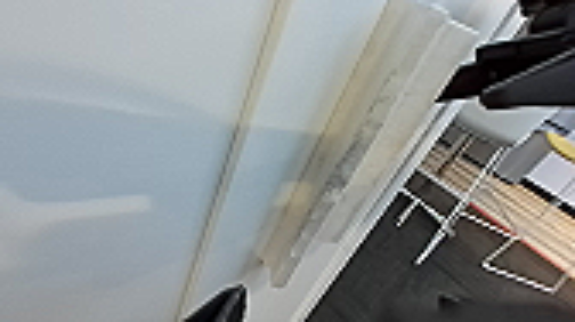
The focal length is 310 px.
The distance between the lens and the spot at x=545, y=244 is 224 cm.
The picture puts the spot at x=385, y=265 at a depth of 159 cm.
From where the picture was taken, the spot at x=152, y=258 is about 16 cm away.
